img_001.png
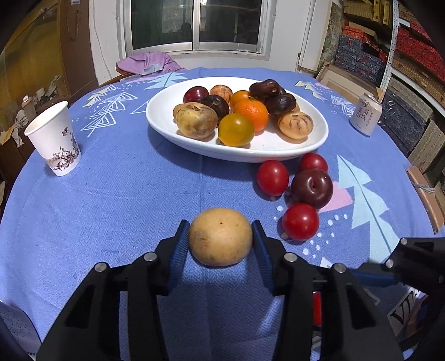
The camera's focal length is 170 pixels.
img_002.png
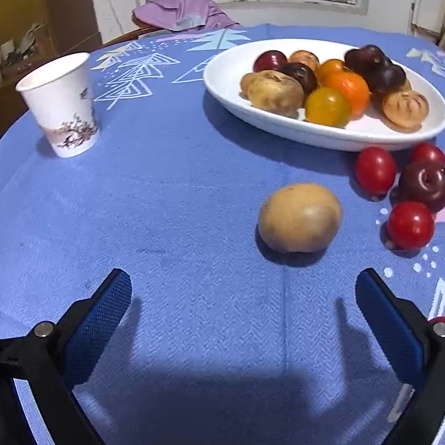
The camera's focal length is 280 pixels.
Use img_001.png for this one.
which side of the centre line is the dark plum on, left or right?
right
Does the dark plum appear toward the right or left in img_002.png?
right
